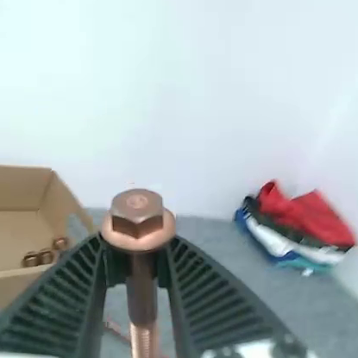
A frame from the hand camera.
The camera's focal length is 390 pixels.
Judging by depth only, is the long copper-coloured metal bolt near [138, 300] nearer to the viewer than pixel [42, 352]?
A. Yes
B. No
B
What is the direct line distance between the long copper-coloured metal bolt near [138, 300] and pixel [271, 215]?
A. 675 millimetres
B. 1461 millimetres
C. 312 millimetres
A
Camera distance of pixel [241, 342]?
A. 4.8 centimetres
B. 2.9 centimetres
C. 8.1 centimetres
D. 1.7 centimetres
C
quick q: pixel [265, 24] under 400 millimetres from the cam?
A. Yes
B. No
B
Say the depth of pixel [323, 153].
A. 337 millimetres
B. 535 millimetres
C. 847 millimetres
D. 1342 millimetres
C
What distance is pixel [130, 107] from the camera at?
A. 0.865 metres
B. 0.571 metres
B
